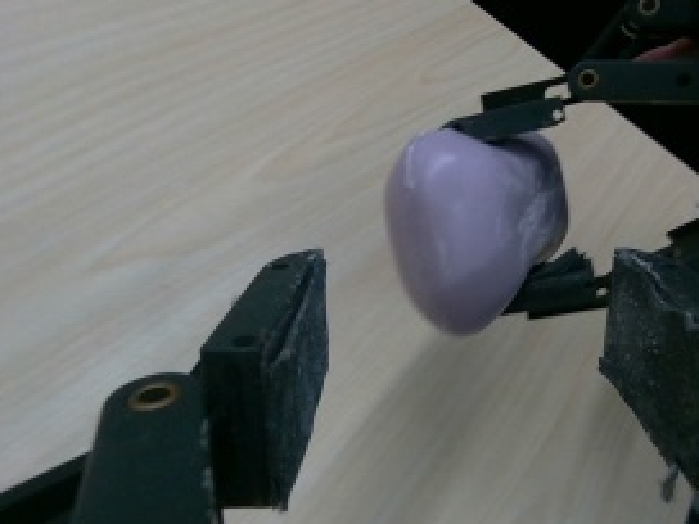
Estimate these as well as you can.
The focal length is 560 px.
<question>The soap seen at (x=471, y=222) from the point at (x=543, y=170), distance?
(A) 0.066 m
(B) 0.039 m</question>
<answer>(B) 0.039 m</answer>
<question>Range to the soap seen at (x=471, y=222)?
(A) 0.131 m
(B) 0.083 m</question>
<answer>(A) 0.131 m</answer>
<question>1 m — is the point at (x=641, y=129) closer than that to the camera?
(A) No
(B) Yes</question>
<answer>(B) Yes</answer>
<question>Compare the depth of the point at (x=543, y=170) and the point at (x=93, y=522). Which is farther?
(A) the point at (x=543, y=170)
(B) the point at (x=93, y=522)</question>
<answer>(A) the point at (x=543, y=170)</answer>
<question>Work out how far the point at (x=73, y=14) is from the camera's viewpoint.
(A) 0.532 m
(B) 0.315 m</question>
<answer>(B) 0.315 m</answer>
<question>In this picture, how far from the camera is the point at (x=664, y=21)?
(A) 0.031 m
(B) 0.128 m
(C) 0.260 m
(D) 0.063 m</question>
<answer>(B) 0.128 m</answer>
